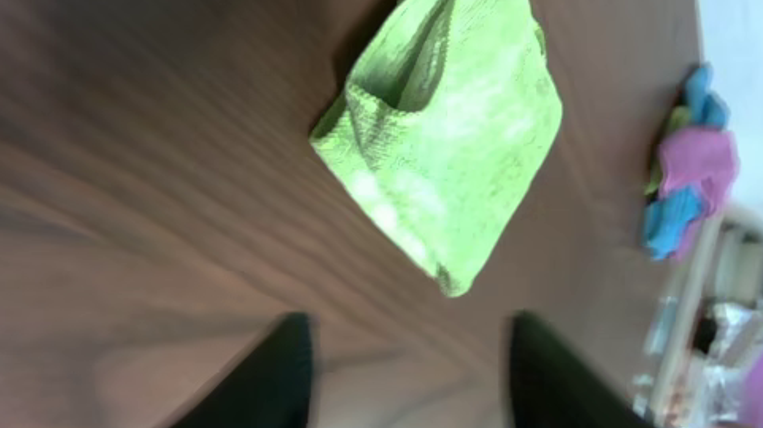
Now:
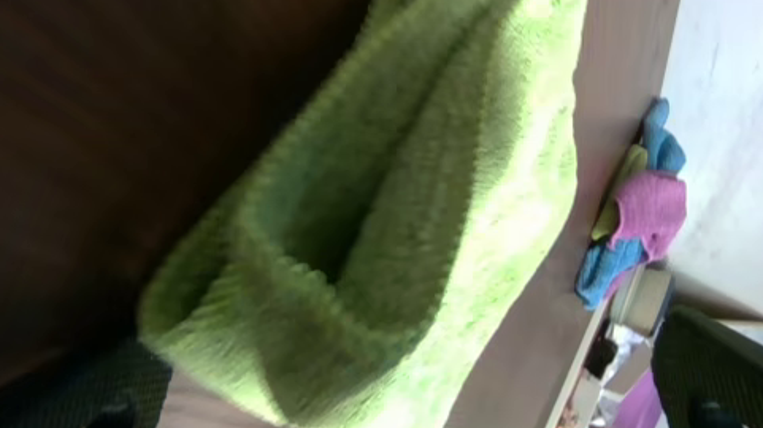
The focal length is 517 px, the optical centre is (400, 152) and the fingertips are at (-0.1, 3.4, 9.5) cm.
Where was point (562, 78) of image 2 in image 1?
[518, 28]
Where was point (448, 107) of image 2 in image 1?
[429, 41]
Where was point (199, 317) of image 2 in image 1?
[334, 132]
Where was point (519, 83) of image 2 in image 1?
[479, 28]
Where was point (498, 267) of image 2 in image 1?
[504, 152]
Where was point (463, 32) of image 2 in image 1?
[442, 4]
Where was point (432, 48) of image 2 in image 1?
[427, 13]
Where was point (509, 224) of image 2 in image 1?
[502, 119]
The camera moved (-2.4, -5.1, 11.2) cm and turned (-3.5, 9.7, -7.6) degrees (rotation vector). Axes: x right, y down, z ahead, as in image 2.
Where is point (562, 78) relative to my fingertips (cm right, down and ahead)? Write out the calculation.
In image 1: (518, 28)
Lens distortion: small
Corrected for the turn = (518, 28) rotated by (3.5, -9.7, 7.6) degrees = (447, 9)
Parallax in x = 447 − 562 = -115 px
Pixels from centre = 447 − 400 = 47 px
Depth = (focal length × move right − pixels from centre × move ahead) ÷ parallax = (517 × (-2.4) − 47 × 11.2) ÷ (-115) = (-1240.8 − 526.4) ÷ (-115) = -1767.2 ÷ (-115) = 15.4 cm
Right of the camera = (x − centre x) × depth ÷ focal length = (562 − 400) × 15.4 ÷ 517 = 4.8 cm
Down from the camera = (y − centre y) × depth ÷ focal length = (78 − 152) × 15.4 ÷ 517 = -2.2 cm
Offset = (right, down, depth) − fingertips = (4.8, -2.2, 15.4) − (-0.1, 3.4, 9.5) = (4.9, -5.6, 5.9) cm
Between the fingers? no
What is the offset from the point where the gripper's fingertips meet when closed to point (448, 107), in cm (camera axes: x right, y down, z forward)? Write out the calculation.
In image 1: (429, 41)
Lens distortion: small
Corrected for the turn = (429, 41) rotated by (3.5, -9.7, 7.6) degrees = (358, 6)
Parallax in y = 6 − 107 = -101 px
Pixels from centre = 6 − 152 = -146 px
Depth = (focal length × move down − pixels from centre × move ahead) ÷ parallax = (517 × (-5.1) − (-146) × 11.2) ÷ (-101) = (-2636.7 − (-1635.2)) ÷ (-101) = -1001.5 ÷ (-101) = 9.9 cm
Right of the camera = (x − centre x) × depth ÷ focal length = (448 − 400) × 9.9 ÷ 517 = 0.9 cm
Down from the camera = (y − centre y) × depth ÷ focal length = (107 − 152) × 9.9 ÷ 517 = -0.9 cm
Offset = (right, down, depth) − fingertips = (0.9, -0.9, 9.9) − (-0.1, 3.4, 9.5) = (1.0, -4.3, 0.4) cm
Between the fingers? no
